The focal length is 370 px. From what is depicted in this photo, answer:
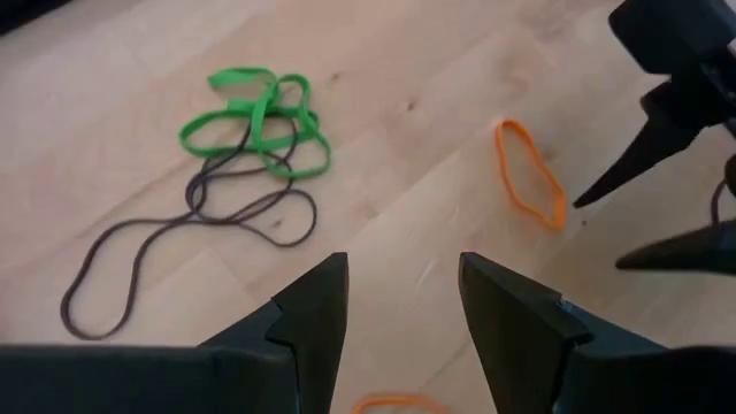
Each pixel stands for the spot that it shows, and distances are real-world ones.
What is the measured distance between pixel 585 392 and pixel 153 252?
0.208 metres

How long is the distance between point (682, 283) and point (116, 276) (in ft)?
1.157

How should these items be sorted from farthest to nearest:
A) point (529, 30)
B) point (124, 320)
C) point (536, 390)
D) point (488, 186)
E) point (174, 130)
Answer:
point (529, 30)
point (488, 186)
point (174, 130)
point (124, 320)
point (536, 390)

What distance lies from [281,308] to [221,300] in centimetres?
14.8

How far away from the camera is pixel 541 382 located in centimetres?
6.7

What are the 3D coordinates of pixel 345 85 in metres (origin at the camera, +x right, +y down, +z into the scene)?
(-0.016, -0.079, 0.234)

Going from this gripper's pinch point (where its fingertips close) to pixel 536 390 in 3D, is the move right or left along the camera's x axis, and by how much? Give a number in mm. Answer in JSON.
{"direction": "right", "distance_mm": 21}

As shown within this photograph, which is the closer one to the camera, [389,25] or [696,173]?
[389,25]

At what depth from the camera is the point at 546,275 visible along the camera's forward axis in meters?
0.236

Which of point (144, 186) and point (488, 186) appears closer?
point (144, 186)

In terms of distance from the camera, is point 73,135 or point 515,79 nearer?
point 73,135

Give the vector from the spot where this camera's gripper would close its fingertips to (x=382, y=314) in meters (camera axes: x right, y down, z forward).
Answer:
(-0.004, 0.041, 0.105)

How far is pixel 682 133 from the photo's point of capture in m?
0.165

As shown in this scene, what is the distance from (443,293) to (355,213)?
7.1 cm

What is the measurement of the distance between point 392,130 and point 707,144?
0.242m

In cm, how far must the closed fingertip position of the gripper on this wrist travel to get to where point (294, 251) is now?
11.6

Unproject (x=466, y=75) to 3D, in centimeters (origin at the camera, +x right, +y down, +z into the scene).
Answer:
(6.4, -9.1, 25.0)

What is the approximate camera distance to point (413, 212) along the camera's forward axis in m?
0.228

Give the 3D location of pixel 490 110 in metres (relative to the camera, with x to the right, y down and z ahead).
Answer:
(0.080, -0.067, 0.249)

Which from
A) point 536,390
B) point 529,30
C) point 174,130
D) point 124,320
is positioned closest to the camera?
point 536,390

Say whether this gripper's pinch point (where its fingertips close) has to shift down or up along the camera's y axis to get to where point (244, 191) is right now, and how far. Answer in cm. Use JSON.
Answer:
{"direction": "up", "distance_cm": 3.0}

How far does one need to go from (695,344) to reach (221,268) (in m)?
0.307

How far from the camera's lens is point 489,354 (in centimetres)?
8.9

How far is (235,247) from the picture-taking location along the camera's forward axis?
20.7cm

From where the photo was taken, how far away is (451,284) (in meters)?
0.225

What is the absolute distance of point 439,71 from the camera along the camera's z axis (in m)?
0.247

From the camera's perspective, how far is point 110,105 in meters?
0.208
